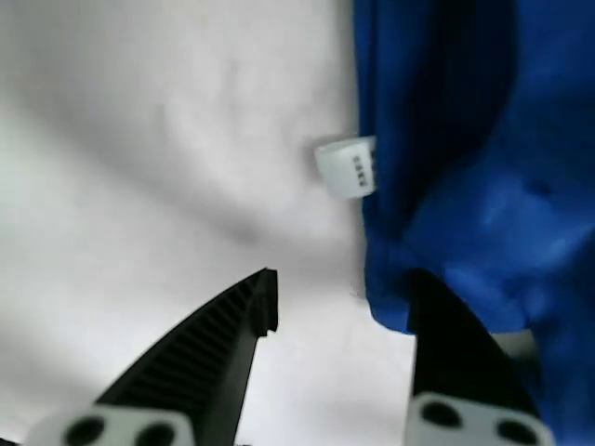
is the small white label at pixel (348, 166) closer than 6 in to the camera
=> yes
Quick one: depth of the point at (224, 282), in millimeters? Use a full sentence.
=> The camera is separated from the point at (224, 282) by 171 mm.
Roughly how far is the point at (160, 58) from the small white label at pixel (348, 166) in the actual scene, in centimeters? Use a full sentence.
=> From the point at (160, 58) to the small white label at pixel (348, 166) it is 6.0 cm.
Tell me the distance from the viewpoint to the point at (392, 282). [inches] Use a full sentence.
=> The point at (392, 282) is at a depth of 5.5 in.
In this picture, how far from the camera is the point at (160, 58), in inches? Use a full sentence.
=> The point at (160, 58) sits 4.5 in from the camera.
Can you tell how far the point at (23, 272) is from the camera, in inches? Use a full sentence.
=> The camera is separated from the point at (23, 272) by 7.1 in.
